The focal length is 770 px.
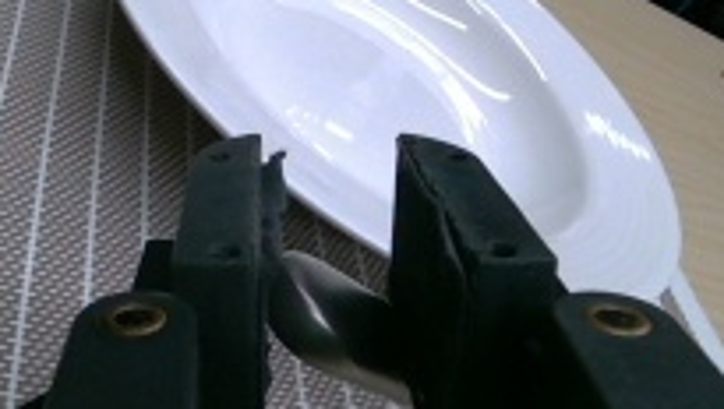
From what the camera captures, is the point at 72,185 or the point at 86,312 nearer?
the point at 86,312

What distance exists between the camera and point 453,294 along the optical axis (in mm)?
81

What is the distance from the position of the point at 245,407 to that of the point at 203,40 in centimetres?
13.8

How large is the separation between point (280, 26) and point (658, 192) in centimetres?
14.1

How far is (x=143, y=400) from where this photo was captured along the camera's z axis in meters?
0.06

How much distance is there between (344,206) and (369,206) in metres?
0.01

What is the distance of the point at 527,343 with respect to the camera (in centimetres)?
8.0

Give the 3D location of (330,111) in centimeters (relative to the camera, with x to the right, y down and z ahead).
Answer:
(-1.1, -3.0, 24.9)

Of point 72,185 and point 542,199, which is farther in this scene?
point 542,199

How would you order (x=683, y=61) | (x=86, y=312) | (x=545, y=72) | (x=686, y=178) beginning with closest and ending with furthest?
1. (x=86, y=312)
2. (x=545, y=72)
3. (x=686, y=178)
4. (x=683, y=61)

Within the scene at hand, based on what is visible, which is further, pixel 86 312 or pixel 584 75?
pixel 584 75

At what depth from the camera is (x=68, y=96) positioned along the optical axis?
193 millimetres

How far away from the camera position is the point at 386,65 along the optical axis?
289 millimetres

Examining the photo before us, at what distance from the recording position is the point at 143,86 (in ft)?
0.70

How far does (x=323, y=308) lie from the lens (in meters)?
0.09

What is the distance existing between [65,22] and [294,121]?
74 millimetres

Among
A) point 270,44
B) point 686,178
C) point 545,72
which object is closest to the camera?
point 270,44

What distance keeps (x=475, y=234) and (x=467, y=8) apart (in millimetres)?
249

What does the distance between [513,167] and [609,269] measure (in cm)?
6.6

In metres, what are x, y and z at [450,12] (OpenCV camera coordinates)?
(0.035, -0.078, 0.314)

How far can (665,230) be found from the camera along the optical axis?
255 mm

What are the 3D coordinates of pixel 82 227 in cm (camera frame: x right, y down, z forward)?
(-6.4, 0.5, 17.0)

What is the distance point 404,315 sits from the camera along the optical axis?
0.10 meters
